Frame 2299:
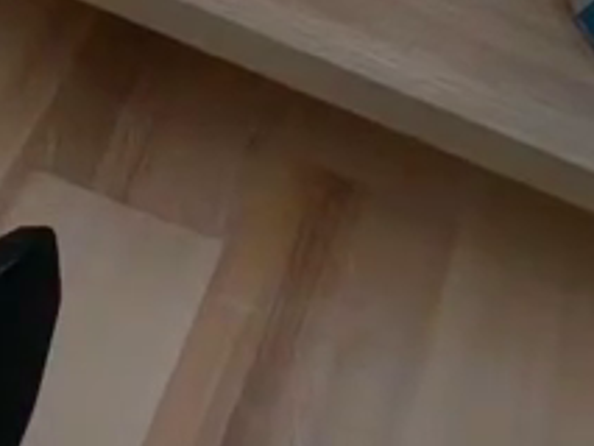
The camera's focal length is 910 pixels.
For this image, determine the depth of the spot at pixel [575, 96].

about 16.3cm

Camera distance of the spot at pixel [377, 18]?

about 16.2cm

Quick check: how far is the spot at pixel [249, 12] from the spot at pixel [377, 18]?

about 2.4cm

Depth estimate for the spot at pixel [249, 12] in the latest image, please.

about 15.8cm

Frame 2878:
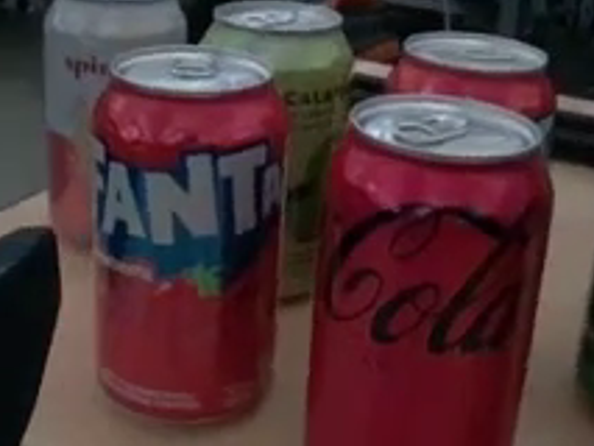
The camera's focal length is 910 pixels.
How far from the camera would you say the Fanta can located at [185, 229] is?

about 28.4cm

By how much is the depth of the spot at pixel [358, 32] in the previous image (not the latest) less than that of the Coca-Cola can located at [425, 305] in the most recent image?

8.2cm

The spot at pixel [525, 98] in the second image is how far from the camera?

about 31.9cm

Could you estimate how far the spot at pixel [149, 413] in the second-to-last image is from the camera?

about 16.9cm

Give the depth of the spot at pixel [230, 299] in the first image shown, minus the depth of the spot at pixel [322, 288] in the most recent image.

-8.7cm

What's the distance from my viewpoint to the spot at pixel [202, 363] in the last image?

about 30.7cm

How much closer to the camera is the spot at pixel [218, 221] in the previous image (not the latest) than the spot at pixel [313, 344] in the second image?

9.1cm

